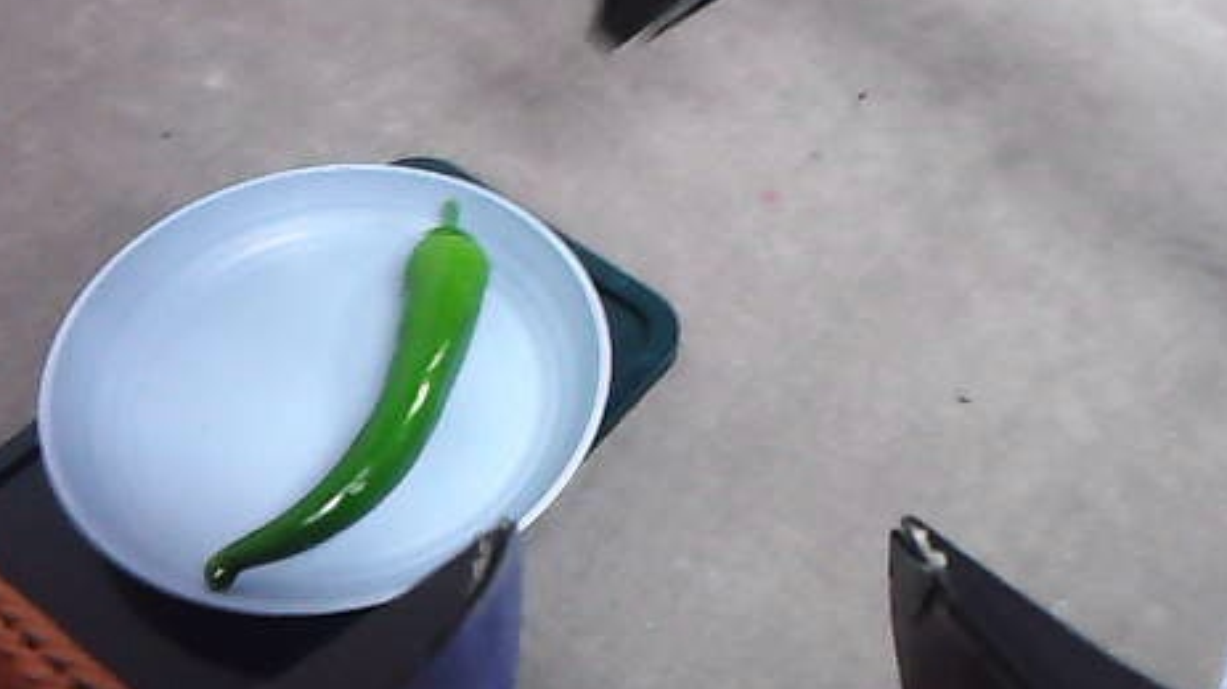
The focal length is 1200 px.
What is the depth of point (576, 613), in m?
0.42
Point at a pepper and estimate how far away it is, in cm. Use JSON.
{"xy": [443, 266], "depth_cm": 48.5}
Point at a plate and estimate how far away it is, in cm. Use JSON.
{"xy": [215, 369], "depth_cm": 47.1}
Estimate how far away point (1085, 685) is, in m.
0.09
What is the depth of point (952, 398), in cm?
49.8
